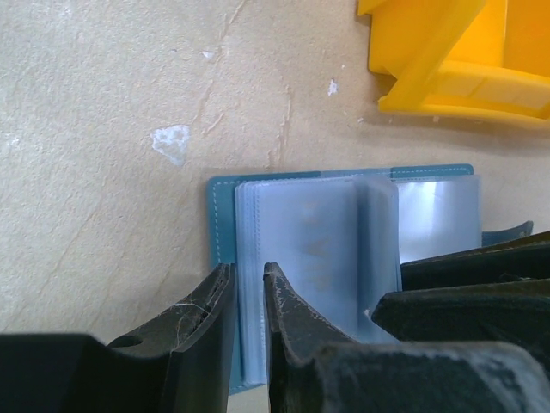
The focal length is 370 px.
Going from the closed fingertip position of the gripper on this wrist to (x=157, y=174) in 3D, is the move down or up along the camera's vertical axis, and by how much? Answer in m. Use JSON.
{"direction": "up", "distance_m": 0.040}

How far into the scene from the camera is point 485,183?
0.236m

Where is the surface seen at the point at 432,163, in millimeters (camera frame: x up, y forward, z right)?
(25, 217, 92)

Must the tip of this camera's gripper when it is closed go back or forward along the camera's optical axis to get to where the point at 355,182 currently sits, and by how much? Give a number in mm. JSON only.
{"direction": "forward", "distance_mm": 34}

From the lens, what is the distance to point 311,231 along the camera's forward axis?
0.174 metres

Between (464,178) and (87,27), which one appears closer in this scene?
(87,27)

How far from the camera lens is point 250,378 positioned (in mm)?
173

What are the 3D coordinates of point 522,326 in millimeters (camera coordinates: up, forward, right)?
(-34, 105, 70)

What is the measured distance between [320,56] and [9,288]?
16.9 cm

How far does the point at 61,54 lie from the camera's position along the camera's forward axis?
0.139 m

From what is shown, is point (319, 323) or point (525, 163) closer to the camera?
point (319, 323)

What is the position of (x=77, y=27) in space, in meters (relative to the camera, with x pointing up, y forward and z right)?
(0.069, 0.140, -0.076)

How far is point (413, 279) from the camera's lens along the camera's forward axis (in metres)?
0.151

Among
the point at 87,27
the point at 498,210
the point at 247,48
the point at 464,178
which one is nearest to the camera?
the point at 87,27

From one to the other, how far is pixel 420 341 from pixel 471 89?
116 mm

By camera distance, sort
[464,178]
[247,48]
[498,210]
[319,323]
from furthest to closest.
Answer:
[498,210] > [464,178] > [247,48] > [319,323]

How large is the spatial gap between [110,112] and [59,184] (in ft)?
0.114

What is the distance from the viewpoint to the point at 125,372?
0.039 meters

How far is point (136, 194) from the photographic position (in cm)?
15.4

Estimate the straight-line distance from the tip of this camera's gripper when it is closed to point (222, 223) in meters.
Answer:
0.028

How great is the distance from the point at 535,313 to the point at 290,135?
0.393 feet

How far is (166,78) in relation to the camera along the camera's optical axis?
155 millimetres

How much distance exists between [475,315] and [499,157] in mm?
165

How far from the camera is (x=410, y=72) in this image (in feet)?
0.502

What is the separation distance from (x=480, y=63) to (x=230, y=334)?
0.215 m

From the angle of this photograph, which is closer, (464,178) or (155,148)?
(155,148)

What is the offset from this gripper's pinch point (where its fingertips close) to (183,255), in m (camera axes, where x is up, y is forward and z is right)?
(0.005, 0.016, -0.030)
